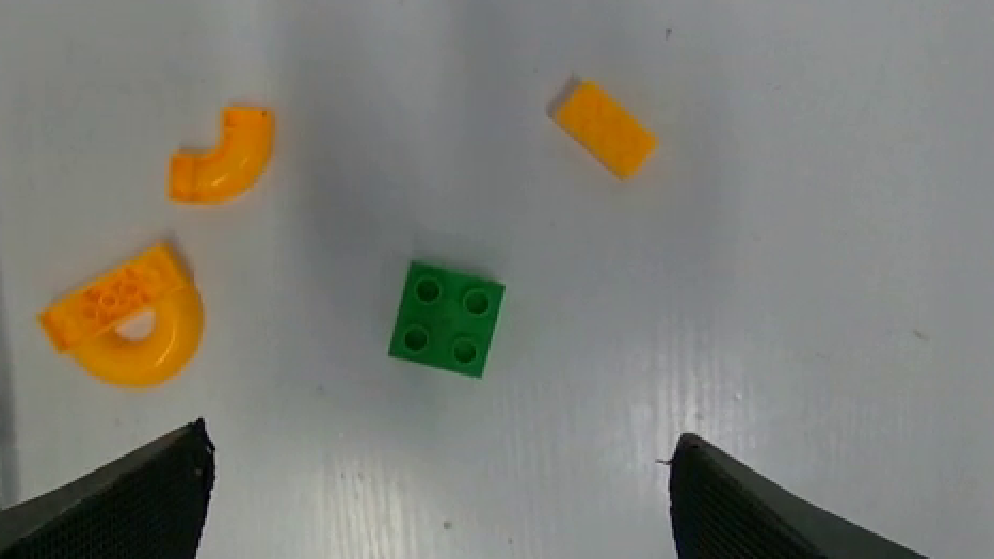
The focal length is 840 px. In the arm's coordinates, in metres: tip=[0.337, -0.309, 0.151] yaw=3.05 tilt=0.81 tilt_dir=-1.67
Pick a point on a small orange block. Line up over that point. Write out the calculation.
Small orange block: at (604, 124)
Spot straight below the gripper: (450, 374)
Error right in the picture ≈ 0.049 m
Error up in the picture ≈ 0.085 m
Picture right, in the arm's axes = (cos(yaw), sin(yaw)) = (cos(3.05), sin(3.05)) = (-0.996, 0.091)
Picture up, in the arm's axes = (-sin(yaw), cos(yaw)) = (-0.091, -0.996)
Move = error right × picture right + error up × picture up = 0.049 × (-0.996, 0.091) + 0.085 × (-0.091, -0.996) = (-0.057, -0.080) m
New position = tip + move = (0.337, -0.309) + (-0.057, -0.080) = (0.280, -0.389) m
Distance to move = √((-0.057)² + (-0.080)²) = 0.098 m
Lined up already (within 0.02 m)? 0.098 ≥ 0.02, so no
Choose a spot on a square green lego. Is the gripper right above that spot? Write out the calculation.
Square green lego: at (446, 316)
Spot straight below the gripper: (450, 374)
Error right in the picture ≈ -0.001 m
Error up in the picture ≈ 0.020 m
Picture right, in the arm's axes = (cos(yaw), sin(yaw)) = (cos(3.05), sin(3.05)) = (-0.996, 0.091)
Picture up, in the arm's axes = (-sin(yaw), cos(yaw)) = (-0.091, -0.996)
Move = error right × picture right + error up × picture up = -0.001 × (-0.996, 0.091) + 0.020 × (-0.091, -0.996) = (-0.001, -0.020) m
New position = tip + move = (0.337, -0.309) + (-0.001, -0.020) = (0.336, -0.329) m
Distance to move = √((-0.001)² + (-0.020)²) = 0.02002 m
Lined up (within 0.02 m)? 0.02002 ≥ 0.02, so no
